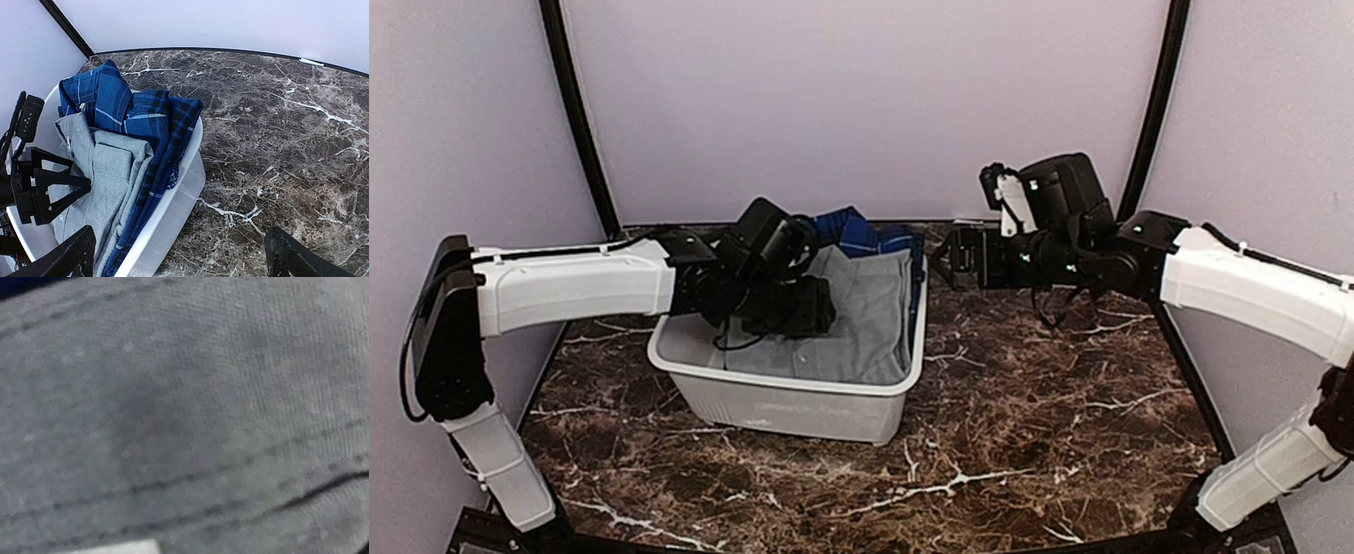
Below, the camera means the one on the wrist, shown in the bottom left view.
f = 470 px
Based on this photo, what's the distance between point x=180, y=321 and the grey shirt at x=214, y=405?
1cm

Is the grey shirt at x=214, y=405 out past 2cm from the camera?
yes

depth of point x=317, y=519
5cm

